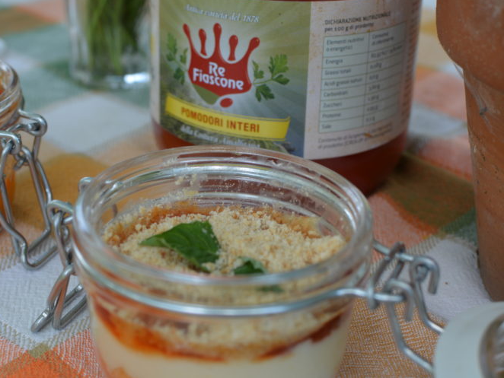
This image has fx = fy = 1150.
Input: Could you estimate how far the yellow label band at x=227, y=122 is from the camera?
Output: 45.3 centimeters
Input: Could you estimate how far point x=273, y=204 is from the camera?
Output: 40.5 centimeters
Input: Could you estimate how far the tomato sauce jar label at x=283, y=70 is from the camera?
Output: 43.7 centimeters
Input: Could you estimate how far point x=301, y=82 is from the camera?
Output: 43.7 centimeters
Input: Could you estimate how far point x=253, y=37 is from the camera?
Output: 43.4 centimeters
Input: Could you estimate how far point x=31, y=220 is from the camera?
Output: 47.0 centimeters
